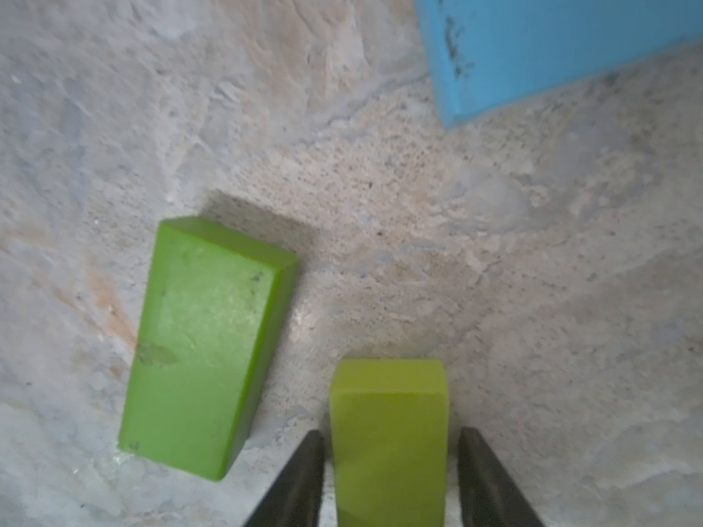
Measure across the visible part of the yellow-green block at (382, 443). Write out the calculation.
Real size ≈ 2.9 cm
Endpoints: (332, 443), (447, 443)
Size in pixels = 447 - 332 = 115 px
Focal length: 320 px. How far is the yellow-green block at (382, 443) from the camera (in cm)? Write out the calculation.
Depth = focal length × real size / size in pixels = 320 × 2.9 / 115 = 8.1 cm
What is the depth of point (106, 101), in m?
0.080
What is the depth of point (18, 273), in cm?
9.0
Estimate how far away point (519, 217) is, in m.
0.083
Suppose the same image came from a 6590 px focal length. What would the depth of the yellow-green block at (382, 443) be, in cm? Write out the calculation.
Depth = focal length × real size / size in pixels = 6590 × 2.9 / 115 = 166.2 cm
